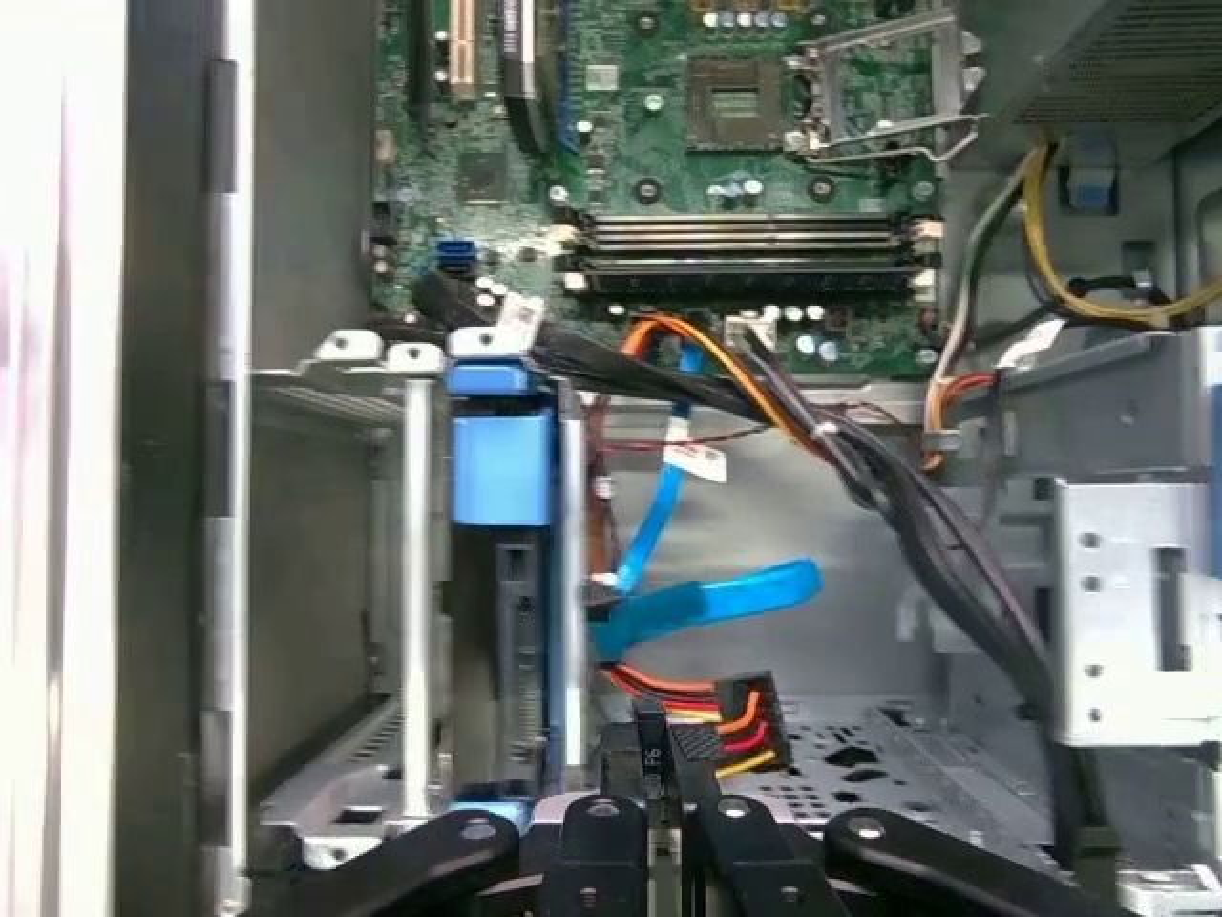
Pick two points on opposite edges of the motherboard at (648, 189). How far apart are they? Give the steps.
True size ≈ 24.3 cm
Opposite edges: (375, 189), (938, 189)
Size in pixels = 938 - 375 = 563 px
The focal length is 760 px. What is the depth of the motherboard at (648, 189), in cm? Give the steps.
Distance from the camera = focal length × true size / size in pixels = 760 × 24.3 / 563 = 32.8 cm
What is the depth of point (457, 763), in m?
0.187
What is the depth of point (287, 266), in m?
0.220
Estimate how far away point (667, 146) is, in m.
0.327
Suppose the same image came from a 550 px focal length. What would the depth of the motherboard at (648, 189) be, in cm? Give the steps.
Distance from the camera = focal length × true size / size in pixels = 550 × 24.3 / 563 = 23.7 cm
